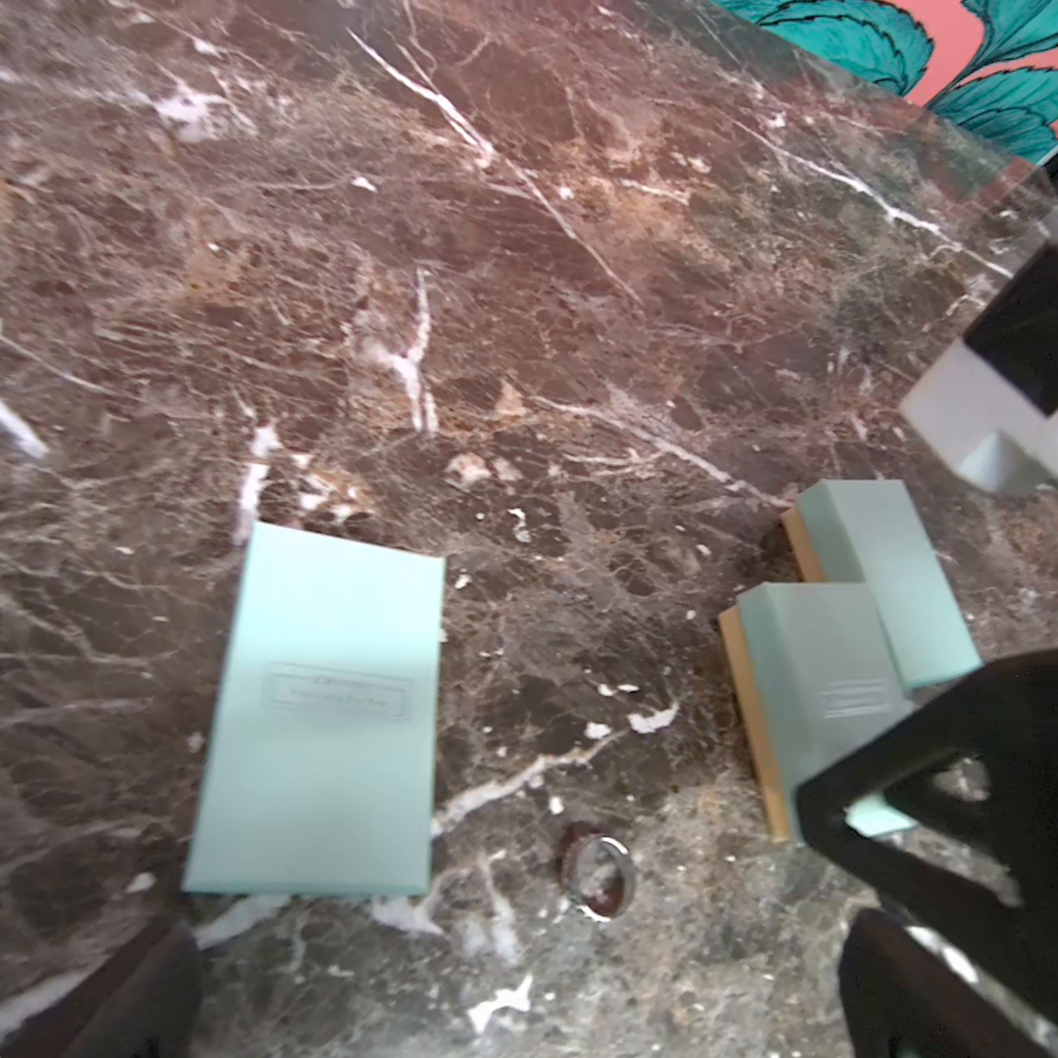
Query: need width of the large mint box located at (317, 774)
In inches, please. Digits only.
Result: 2.0
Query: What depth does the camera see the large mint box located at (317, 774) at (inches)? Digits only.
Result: 5.9
